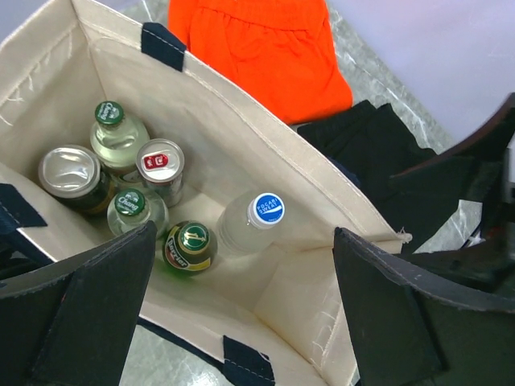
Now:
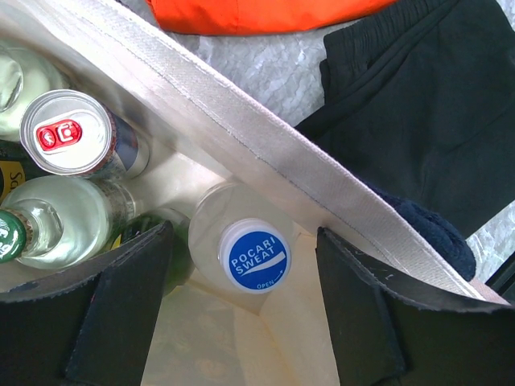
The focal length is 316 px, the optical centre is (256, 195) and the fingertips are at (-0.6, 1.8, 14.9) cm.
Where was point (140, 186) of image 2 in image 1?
[173, 214]
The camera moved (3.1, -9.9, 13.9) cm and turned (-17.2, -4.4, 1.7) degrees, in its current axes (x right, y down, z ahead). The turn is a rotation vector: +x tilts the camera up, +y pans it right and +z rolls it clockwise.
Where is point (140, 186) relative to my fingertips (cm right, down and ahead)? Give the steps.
Match in image 1: (173, 214)
Lens distortion: small
With the camera's turn undone = (173, 214) rotated by (17.2, 4.4, -1.7) degrees = (196, 120)
Disparity in y = 120 - 186 = -66 px
Pixels from centre = 120 - 195 = -75 px
Depth = (focal length · move down - pixels from centre · move ahead) / disparity = (316 · (-9.9) - (-75) · 13.9) / (-66) = (-3128.4 - (-1042.5)) / (-66) = -2085.9 / (-66) = 31.6 cm
Right of the camera = (x - centre x) · depth / focal length = (140 - 256) · 31.6 / 316 = -11.6 cm
Down from the camera = (y - centre y) · depth / focal length = (186 - 195) · 31.6 / 316 = -0.9 cm
From the fingertips = (right, down, depth) - fingertips = (-11.6, -0.9, 31.6) - (-0.6, 1.8, 14.9) = (-11.0, -2.7, 16.7) cm
Between the fingers? no
